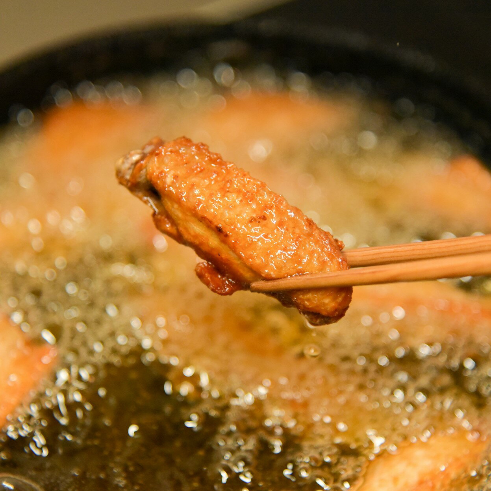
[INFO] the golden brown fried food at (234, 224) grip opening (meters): 0.038
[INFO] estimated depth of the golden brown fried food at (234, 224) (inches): 10.4
